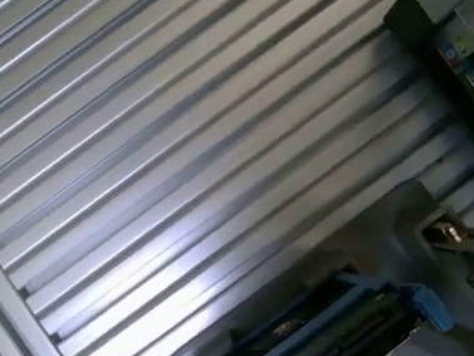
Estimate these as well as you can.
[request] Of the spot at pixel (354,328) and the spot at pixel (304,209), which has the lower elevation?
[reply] spot at pixel (304,209)
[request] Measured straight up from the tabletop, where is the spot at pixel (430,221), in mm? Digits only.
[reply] 44
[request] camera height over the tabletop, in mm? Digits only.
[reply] 355
